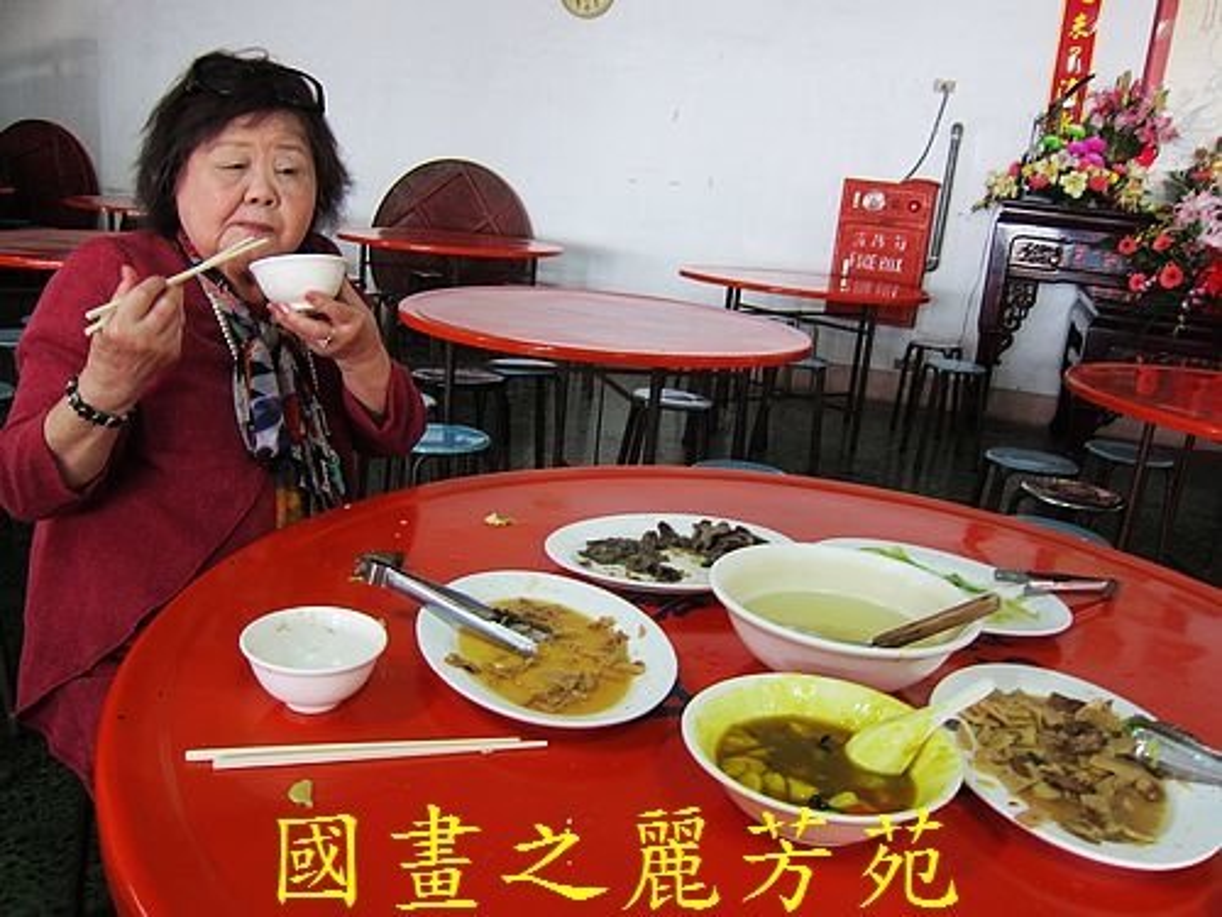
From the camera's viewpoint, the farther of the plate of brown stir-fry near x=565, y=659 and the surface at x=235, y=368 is the surface at x=235, y=368.
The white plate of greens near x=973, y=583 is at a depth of 121.9 cm.
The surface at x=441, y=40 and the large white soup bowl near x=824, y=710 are 497.2 cm apart.
